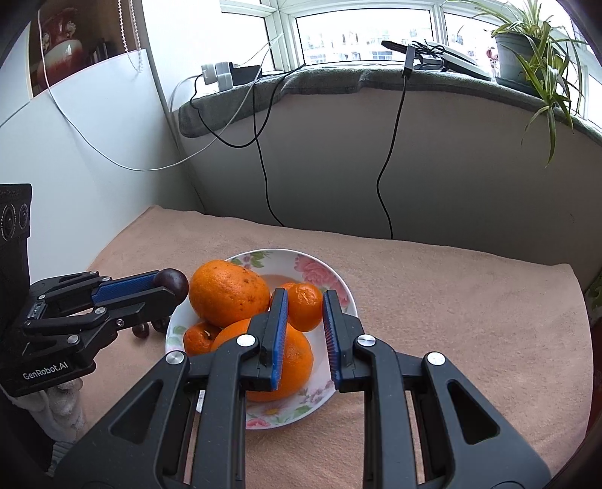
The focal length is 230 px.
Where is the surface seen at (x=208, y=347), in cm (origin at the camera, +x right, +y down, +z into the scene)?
(-7.7, 9.0, 16.4)

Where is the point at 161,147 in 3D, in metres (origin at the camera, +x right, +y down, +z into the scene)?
(-0.346, -0.222, 0.464)

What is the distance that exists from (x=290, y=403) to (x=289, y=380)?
1.13 inches

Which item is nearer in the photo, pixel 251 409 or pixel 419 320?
pixel 251 409

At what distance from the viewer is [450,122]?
250mm

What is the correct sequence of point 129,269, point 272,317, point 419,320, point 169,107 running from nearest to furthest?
point 272,317 → point 419,320 → point 129,269 → point 169,107

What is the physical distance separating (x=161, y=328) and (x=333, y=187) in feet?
1.12

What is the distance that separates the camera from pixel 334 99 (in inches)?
11.89

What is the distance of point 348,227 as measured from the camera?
1.463ft

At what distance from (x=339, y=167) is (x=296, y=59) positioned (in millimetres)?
900

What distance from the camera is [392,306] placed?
203 millimetres

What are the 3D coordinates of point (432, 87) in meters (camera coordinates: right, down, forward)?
(0.178, -0.206, 0.231)

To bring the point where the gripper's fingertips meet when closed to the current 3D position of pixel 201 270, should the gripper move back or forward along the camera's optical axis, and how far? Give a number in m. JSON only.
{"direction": "forward", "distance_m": 0.054}

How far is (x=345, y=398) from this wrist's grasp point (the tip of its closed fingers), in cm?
9.9

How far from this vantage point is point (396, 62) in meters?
0.75

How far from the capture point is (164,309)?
11.6 centimetres

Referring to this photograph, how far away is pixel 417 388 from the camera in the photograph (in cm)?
6.1

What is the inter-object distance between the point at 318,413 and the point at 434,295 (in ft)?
0.51

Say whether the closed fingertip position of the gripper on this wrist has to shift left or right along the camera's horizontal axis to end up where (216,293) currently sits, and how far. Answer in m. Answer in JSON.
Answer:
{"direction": "left", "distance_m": 0.067}

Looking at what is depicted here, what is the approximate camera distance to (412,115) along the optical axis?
27.0 cm

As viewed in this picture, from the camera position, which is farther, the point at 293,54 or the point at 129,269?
the point at 293,54

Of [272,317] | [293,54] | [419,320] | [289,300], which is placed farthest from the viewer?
[293,54]

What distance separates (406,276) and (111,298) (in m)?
0.26

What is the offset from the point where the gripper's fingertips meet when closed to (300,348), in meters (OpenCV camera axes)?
(-0.003, 0.036, 0.010)

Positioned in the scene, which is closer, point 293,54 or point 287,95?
point 287,95

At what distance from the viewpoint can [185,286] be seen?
133 millimetres

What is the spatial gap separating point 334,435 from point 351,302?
112mm
